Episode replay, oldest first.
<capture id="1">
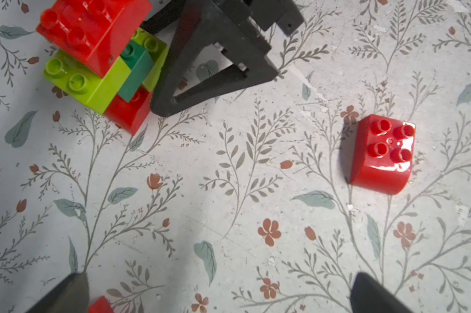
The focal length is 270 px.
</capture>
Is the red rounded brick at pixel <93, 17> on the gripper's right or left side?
left
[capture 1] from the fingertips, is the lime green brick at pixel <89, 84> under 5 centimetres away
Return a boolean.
false
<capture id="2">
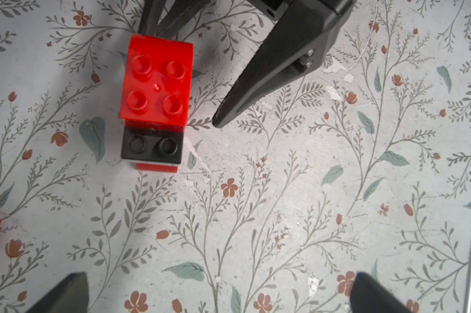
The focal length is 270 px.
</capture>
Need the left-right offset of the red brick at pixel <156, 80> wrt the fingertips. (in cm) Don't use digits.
three centimetres to the left
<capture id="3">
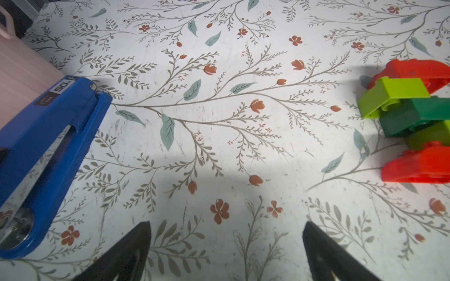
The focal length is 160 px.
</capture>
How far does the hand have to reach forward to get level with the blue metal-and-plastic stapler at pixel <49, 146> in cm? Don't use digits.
five centimetres
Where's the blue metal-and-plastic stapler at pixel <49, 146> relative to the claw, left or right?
left
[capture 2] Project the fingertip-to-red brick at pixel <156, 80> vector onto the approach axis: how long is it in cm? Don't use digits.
seven centimetres
